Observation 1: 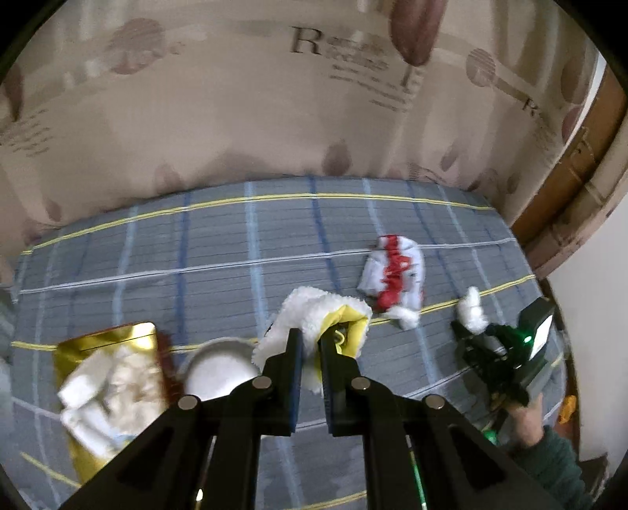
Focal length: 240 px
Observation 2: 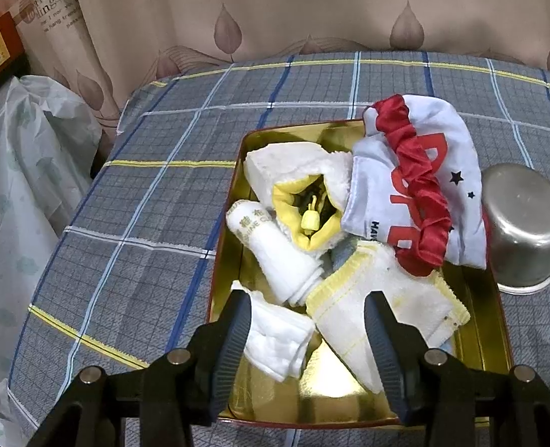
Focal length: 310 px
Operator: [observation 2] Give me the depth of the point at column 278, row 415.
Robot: 175 millimeters
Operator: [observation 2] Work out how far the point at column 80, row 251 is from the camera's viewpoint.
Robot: 297 millimeters
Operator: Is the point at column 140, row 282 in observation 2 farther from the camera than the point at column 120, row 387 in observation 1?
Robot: Yes
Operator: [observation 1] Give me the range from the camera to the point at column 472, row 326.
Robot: 289 millimeters
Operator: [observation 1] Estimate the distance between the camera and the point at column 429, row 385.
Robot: 267 millimeters
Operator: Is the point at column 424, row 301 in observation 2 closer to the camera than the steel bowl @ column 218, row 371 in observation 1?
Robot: Yes
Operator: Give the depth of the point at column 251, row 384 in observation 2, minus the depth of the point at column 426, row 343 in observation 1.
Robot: -107 millimeters
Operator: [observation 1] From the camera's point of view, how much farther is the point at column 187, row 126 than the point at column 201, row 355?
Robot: 34 millimeters
